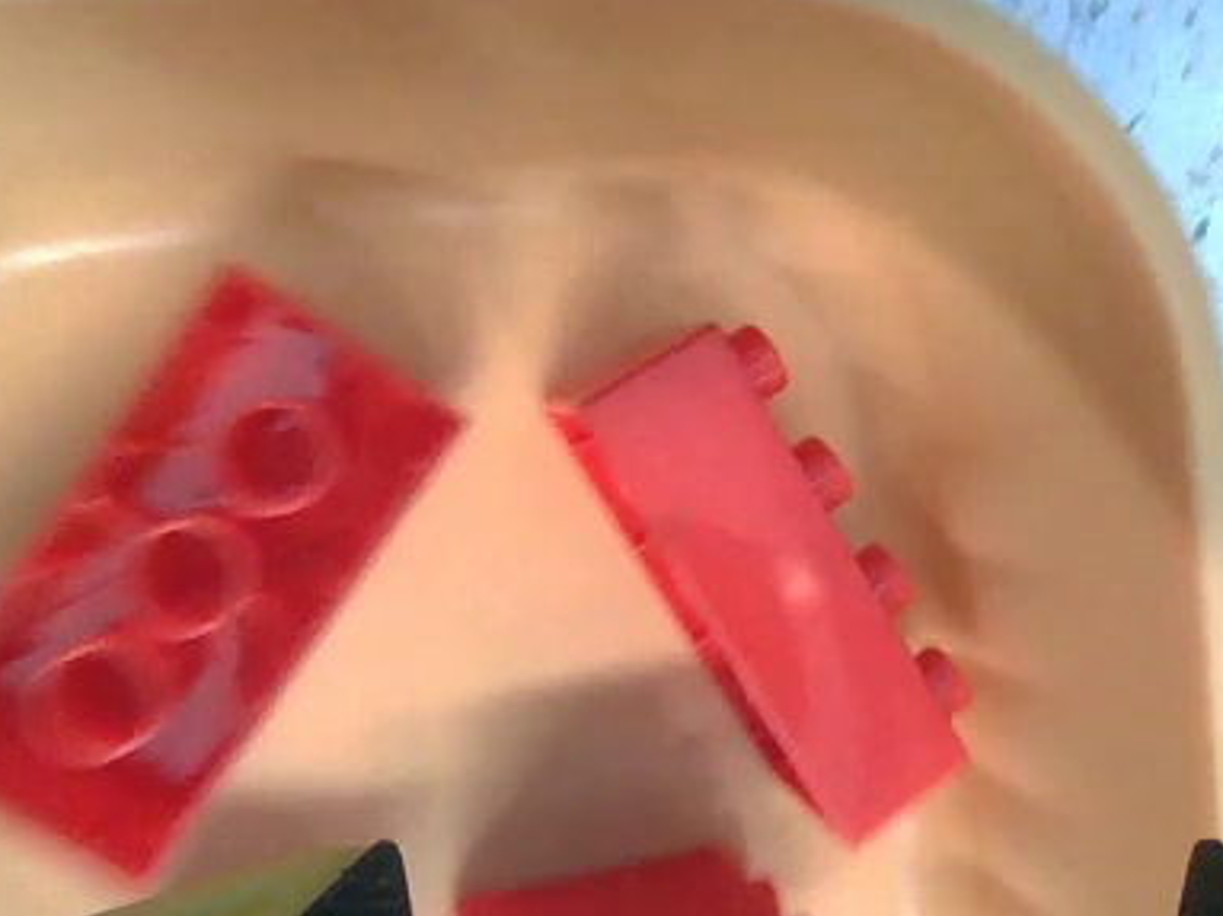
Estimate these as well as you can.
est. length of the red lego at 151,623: 6.2 centimeters
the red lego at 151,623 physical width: 3.0 centimeters
